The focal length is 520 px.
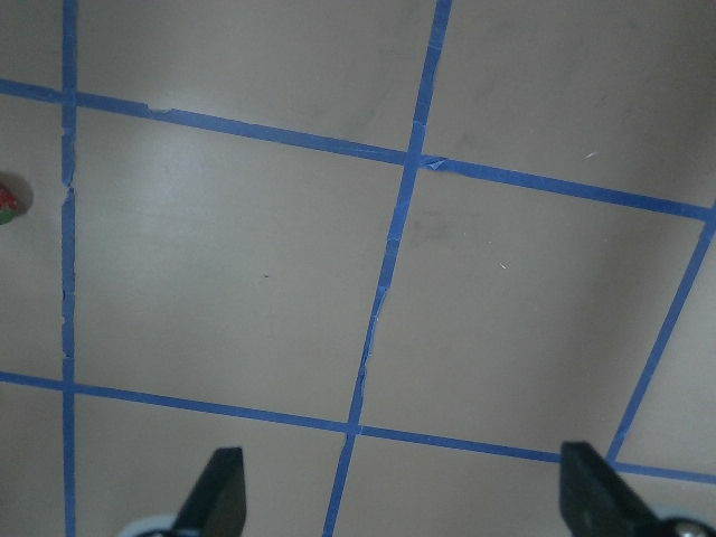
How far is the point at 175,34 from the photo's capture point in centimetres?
34.2

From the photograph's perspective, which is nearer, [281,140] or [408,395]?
[281,140]

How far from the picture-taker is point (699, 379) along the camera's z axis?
17.25 inches

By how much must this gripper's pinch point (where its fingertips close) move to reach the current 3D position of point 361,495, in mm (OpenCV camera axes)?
(-10, 148, 316)

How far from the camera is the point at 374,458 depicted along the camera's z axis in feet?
1.51

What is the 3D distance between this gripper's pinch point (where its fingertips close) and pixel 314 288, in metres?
0.25

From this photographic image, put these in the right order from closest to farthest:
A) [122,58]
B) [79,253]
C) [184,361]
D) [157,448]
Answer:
1. [122,58]
2. [79,253]
3. [184,361]
4. [157,448]

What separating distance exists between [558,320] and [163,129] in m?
0.33

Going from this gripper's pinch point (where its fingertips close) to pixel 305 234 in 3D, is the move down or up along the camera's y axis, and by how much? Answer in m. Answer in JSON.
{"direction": "up", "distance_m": 0.085}

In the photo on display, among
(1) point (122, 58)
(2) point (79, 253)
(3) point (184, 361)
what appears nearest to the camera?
(1) point (122, 58)

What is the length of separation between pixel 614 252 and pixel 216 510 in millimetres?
368

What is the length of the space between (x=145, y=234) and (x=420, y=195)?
0.21 metres

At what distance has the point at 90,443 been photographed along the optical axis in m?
0.45

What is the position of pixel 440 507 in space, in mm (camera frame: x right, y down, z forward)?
(75, 220, 482)

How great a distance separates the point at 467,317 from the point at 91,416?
12.96 inches

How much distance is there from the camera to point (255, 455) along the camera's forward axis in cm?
46.0

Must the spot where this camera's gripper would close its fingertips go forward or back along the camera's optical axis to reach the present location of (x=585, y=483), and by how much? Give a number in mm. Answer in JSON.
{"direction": "back", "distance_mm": 32}

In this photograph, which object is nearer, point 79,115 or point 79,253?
point 79,115

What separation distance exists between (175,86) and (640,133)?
32.7 centimetres

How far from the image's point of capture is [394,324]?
1.369 ft

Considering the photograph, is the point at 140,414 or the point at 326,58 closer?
the point at 326,58

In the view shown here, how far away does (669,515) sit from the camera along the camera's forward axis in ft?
1.60

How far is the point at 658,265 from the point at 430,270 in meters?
0.18

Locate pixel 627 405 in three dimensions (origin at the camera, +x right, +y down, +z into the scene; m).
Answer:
(0.230, 0.116, 0.446)

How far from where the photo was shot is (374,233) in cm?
39.1

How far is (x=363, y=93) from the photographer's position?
1.169 ft

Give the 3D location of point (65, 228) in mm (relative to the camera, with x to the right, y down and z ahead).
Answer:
(-219, -31, 387)
